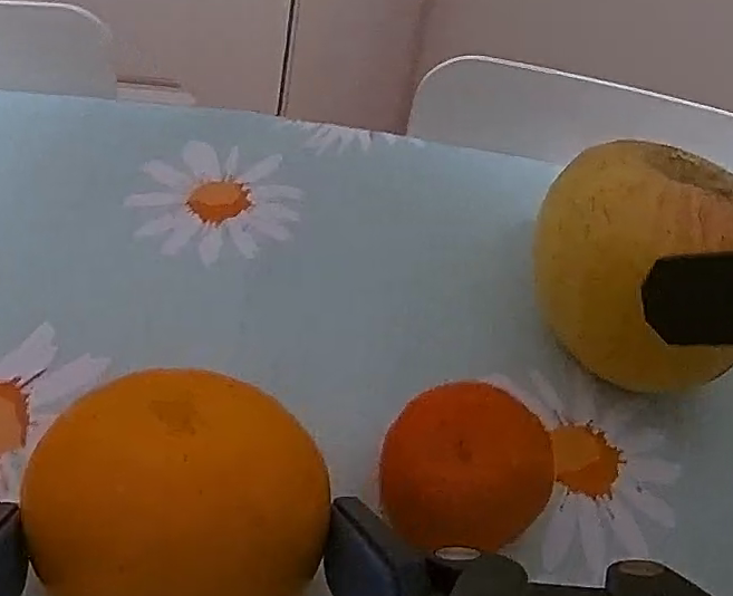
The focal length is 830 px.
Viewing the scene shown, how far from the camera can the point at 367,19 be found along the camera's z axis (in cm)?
119.9

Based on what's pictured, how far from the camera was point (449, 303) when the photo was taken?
9.61 inches

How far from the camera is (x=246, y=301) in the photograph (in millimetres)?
228

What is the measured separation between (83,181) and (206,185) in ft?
0.129

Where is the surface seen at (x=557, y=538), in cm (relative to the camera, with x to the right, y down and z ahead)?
(4.9, 5.8, 19.7)

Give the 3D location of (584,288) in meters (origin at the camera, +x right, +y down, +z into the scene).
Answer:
(0.056, -0.003, 0.210)

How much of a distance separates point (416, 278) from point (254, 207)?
0.178 feet

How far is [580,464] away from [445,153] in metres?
0.125

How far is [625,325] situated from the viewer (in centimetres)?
20.5

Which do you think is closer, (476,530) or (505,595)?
(505,595)

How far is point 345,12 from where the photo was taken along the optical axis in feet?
3.895

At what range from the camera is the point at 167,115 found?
10.90 inches

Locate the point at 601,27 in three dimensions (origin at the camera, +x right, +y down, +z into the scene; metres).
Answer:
(0.177, -0.193, 0.567)

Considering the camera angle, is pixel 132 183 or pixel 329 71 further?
pixel 329 71

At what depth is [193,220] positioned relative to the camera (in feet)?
0.809

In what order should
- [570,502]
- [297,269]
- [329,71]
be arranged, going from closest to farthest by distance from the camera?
[570,502], [297,269], [329,71]

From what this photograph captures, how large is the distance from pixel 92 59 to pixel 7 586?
0.200 m

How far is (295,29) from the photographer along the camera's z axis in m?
1.202

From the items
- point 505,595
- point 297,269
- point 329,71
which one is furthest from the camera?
point 329,71

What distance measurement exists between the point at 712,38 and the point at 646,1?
0.092m

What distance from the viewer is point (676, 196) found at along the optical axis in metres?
0.202

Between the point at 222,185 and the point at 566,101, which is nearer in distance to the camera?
the point at 222,185

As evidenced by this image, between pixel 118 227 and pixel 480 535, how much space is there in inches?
5.46
